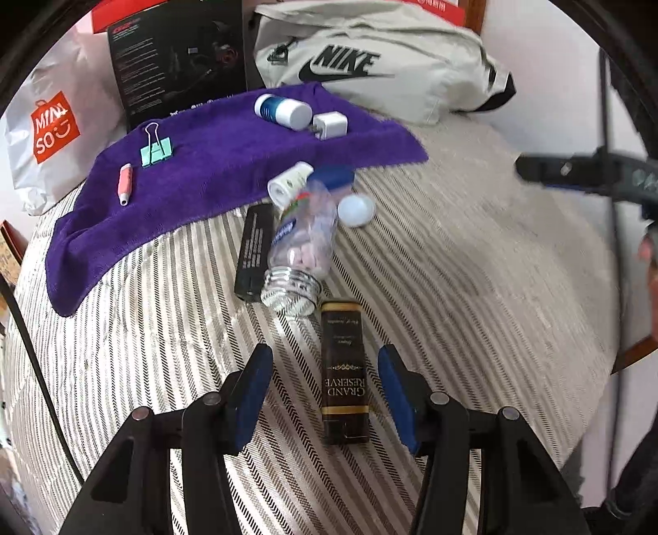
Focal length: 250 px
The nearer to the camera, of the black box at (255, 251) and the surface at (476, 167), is the black box at (255, 251).
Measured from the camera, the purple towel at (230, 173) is seventeen centimetres away.
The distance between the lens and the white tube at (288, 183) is seventeen centimetres.
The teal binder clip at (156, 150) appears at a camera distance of twenty-two centimetres.
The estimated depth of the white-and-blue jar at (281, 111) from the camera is twenty-four centimetres.
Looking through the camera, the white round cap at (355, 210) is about seventeen centimetres away.
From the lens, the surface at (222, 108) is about twenty-seven centimetres away.
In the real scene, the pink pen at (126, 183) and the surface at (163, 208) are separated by eleven centimetres, point to point.
